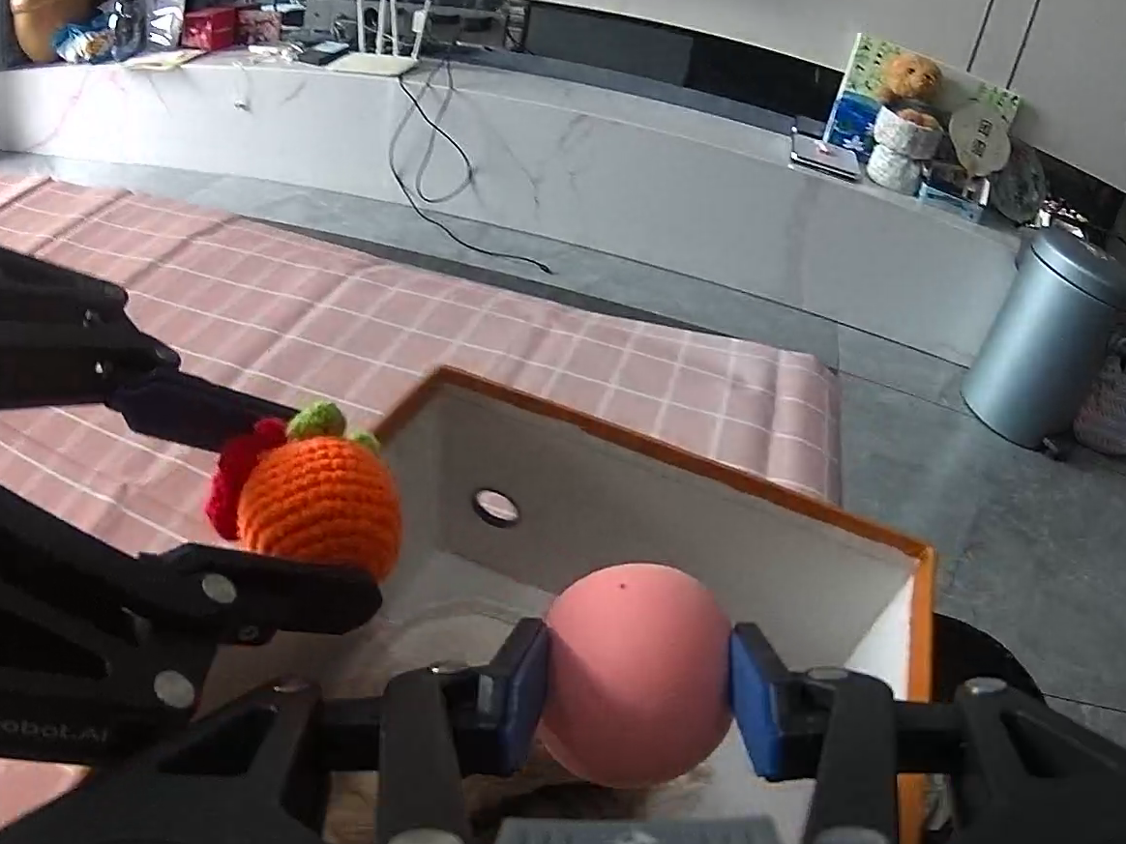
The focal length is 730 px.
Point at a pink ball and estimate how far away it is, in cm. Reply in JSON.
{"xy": [638, 709], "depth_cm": 12.8}
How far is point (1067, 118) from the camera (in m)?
1.255
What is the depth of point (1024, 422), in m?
1.259
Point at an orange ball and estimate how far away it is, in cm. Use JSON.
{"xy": [321, 499], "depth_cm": 15.1}
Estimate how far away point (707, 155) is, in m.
1.303
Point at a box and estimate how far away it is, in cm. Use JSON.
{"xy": [208, 27], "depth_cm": 145.1}
